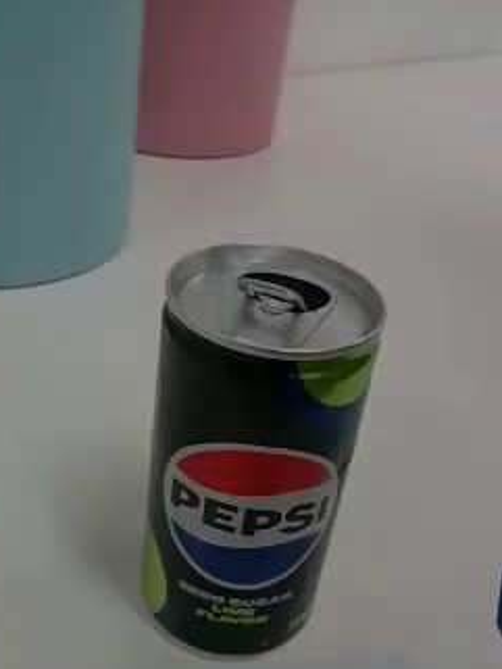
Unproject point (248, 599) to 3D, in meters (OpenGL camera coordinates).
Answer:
(-0.001, -0.069, -0.212)

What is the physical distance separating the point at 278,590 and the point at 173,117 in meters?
0.399

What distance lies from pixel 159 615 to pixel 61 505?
0.058m

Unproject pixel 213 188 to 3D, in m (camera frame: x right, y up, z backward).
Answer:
(-0.024, 0.092, -0.524)

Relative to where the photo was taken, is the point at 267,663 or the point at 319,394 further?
the point at 267,663

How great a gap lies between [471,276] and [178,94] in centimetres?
22.5

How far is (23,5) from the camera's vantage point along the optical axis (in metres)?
0.325

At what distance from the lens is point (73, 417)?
307mm

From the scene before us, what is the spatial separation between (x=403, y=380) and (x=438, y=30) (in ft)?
2.071

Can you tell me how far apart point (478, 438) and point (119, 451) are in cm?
14.1

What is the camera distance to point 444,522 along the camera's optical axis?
28.2 centimetres

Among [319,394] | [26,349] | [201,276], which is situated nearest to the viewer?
[319,394]

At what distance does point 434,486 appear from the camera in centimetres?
29.8

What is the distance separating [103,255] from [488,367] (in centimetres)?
19.4

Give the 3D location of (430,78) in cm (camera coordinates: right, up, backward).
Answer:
(17.6, 25.3, -83.1)

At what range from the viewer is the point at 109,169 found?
39.5 centimetres

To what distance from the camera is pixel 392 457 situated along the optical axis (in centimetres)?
31.0

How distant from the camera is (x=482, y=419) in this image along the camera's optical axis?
33.8cm

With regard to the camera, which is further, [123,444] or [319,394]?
[123,444]

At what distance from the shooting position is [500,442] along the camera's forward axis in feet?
1.068

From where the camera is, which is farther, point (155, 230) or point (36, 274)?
point (155, 230)

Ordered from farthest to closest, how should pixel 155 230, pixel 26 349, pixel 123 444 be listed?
pixel 155 230
pixel 26 349
pixel 123 444

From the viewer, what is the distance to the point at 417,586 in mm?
255
